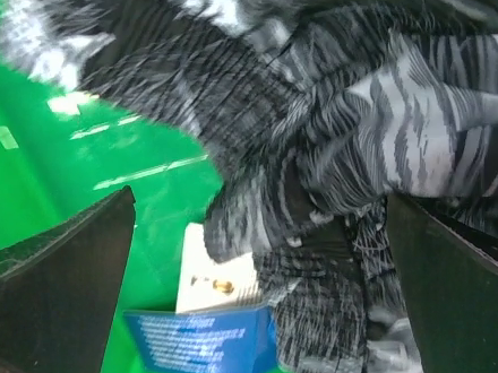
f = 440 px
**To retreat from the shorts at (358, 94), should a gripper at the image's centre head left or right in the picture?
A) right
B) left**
B)

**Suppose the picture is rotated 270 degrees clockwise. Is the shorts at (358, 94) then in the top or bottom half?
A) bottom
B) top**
B)

